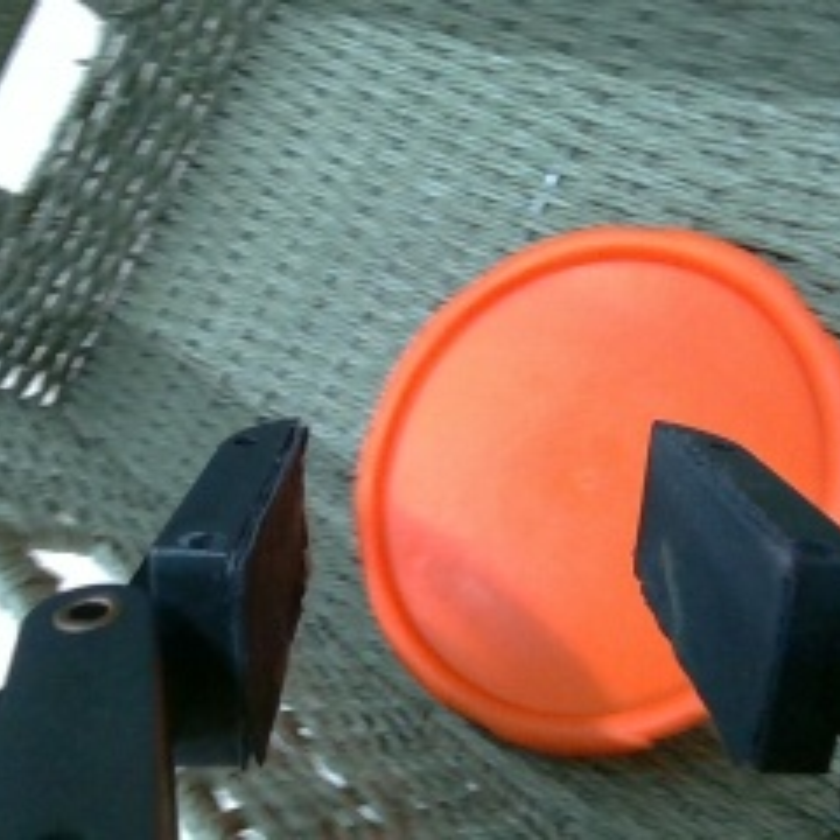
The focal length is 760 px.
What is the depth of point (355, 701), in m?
0.231
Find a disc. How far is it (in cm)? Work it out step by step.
Location: (614, 474)
Edges: (430, 692), (767, 263)
Size in the image = √((767 - 430)² + (692 - 263)²) = 546 px
Physical size ≈ 15.0 cm
Depth = focal length · physical size / size in the image = 760 · 15.0 / 546 = 20.9 cm
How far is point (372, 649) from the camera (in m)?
0.258
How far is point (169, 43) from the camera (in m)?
0.331
